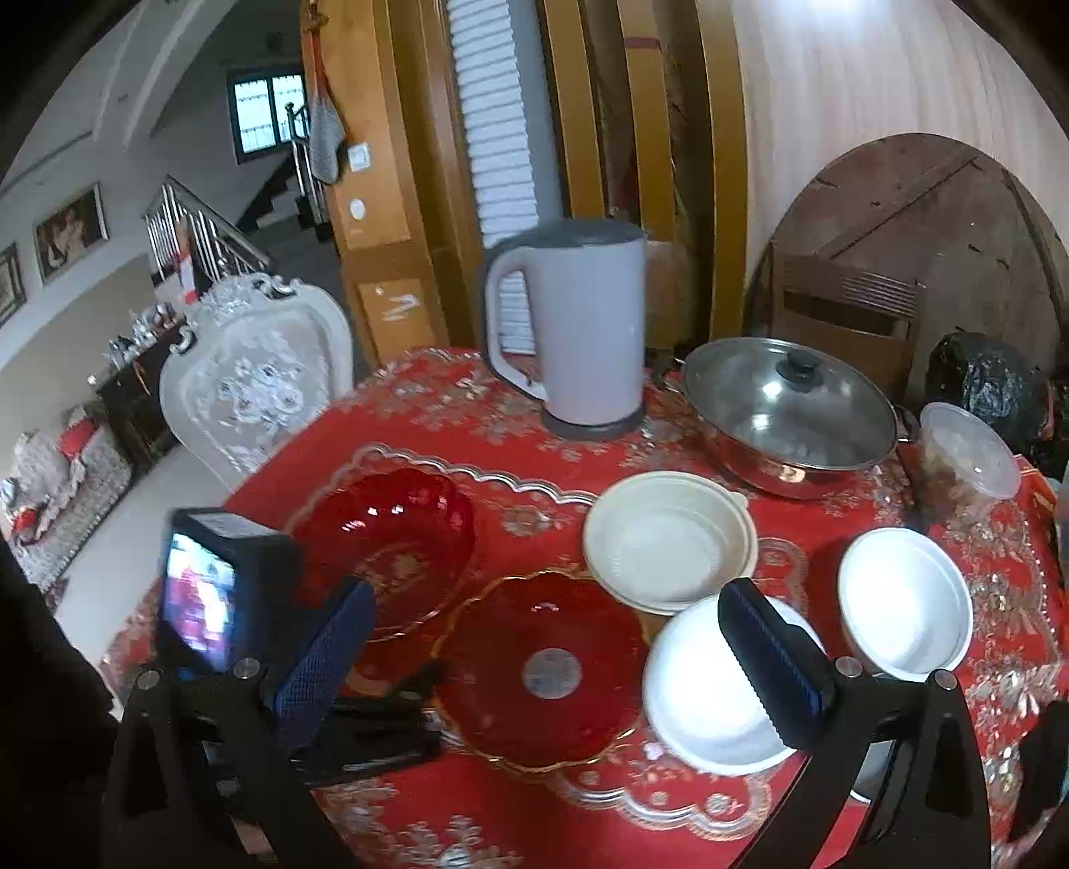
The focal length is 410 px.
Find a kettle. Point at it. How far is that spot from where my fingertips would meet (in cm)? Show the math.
Where the fingertips would meet: pixel (549, 573), depth ~ 12.9 cm
Kettle: pixel (575, 328), depth ~ 41.9 cm
Ahead = object depth - fingertip depth = 41.9 - 12.9 = 29.0 cm
Right of the fingertips ~ 3.0 cm
Down from the fingertips ~ -17.5 cm
Straight-line distance = sqrt(ahead**2 + right**2 + down**2) = sqrt(29.0**2 + 3.0**2 + (-17.5)**2) = 34.0 cm
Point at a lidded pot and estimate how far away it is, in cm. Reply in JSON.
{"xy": [789, 408], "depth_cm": 46.3}
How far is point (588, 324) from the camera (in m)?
0.41
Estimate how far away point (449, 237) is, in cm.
102.5
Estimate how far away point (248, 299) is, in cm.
67.8
